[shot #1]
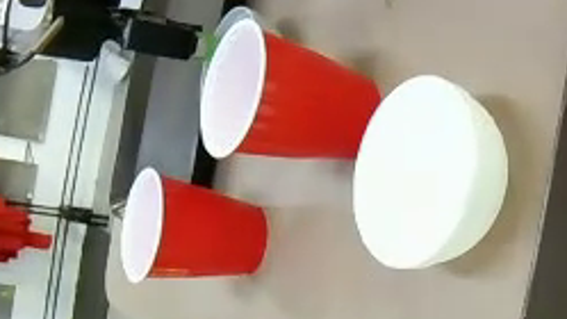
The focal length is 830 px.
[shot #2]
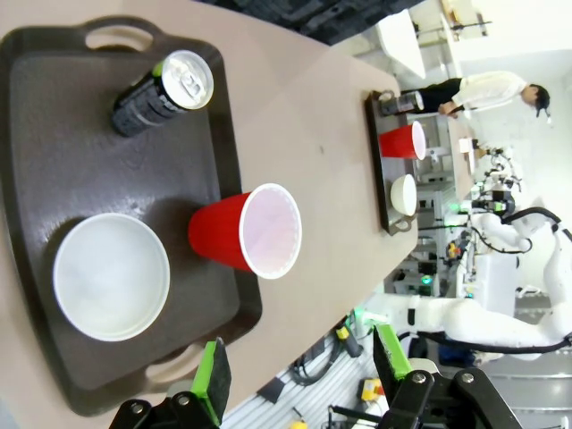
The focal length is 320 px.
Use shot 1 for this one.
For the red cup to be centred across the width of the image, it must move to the right.
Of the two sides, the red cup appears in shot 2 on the right.
